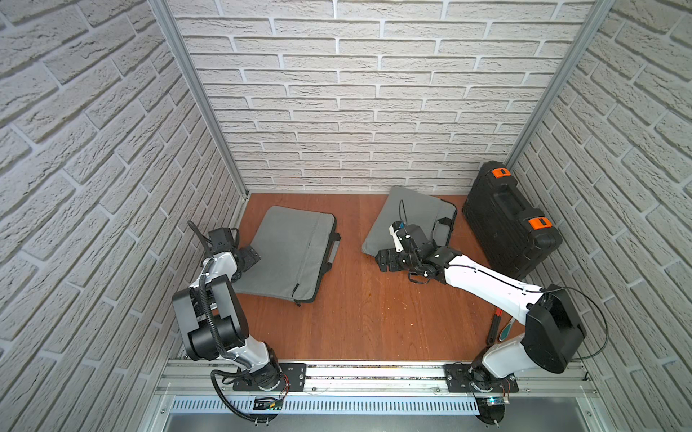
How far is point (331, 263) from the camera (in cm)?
98.6
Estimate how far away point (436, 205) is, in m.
1.16
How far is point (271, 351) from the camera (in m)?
0.69
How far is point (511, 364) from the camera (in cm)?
56.9
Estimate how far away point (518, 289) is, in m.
0.48
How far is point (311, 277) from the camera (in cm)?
92.1
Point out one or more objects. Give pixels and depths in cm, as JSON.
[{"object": "black tool case orange latches", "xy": [510, 232], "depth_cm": 85.5}]
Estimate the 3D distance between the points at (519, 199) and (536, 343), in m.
0.52
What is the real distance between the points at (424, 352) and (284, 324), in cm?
45.3
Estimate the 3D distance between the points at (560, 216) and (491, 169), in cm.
26.3
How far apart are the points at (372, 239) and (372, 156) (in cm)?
36.2
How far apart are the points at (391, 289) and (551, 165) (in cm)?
70.1
